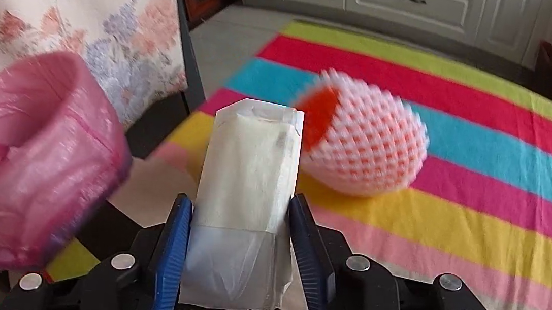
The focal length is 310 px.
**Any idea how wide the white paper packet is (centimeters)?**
Approximately 3.5 cm.

